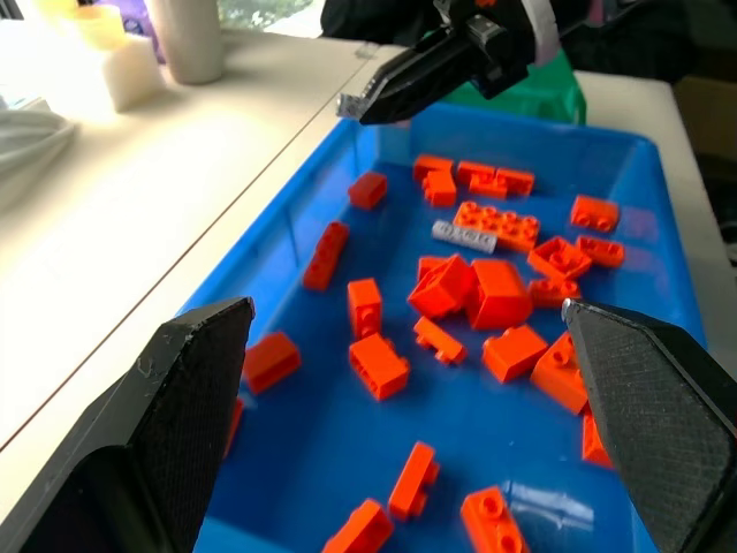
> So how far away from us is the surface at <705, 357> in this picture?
6.7 centimeters.
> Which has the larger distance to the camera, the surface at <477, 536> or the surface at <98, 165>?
The surface at <98, 165>.
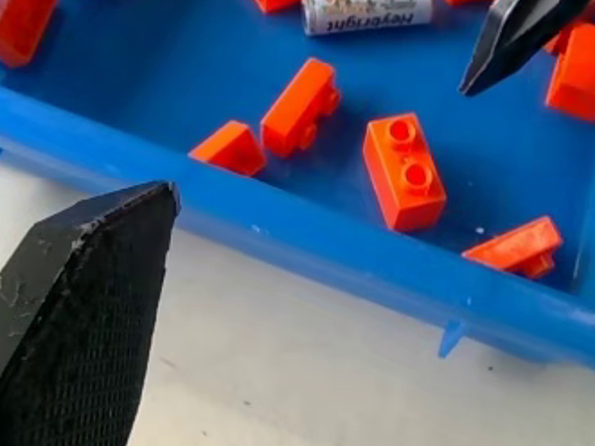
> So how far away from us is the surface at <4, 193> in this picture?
20.9 centimeters.
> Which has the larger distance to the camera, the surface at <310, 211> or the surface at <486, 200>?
The surface at <486, 200>.
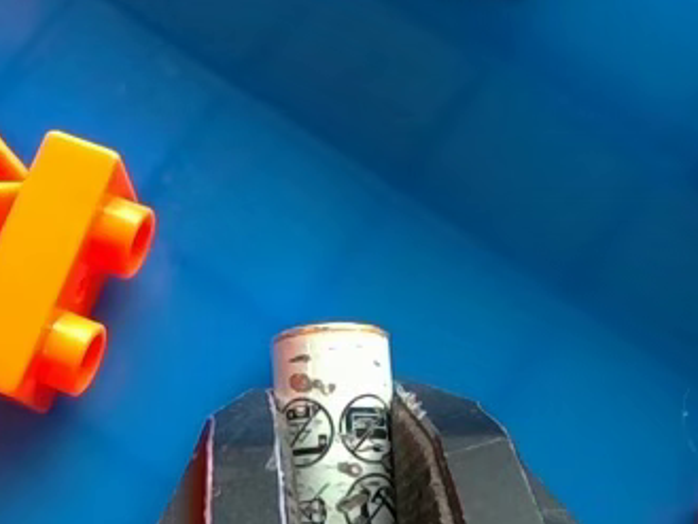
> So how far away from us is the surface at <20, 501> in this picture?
10.5 centimeters.
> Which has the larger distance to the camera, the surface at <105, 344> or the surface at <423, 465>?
The surface at <105, 344>.
